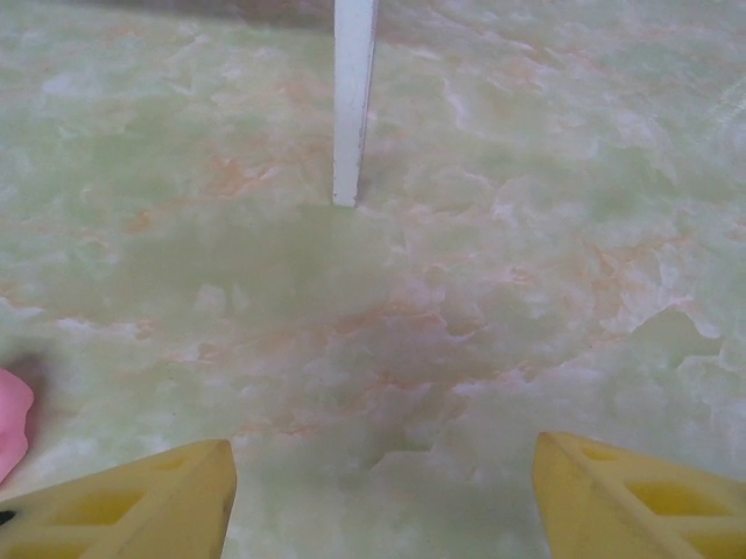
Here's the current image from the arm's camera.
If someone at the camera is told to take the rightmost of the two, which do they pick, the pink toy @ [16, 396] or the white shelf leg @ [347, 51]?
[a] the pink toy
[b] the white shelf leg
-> b
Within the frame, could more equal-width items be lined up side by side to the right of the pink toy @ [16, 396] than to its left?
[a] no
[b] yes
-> b
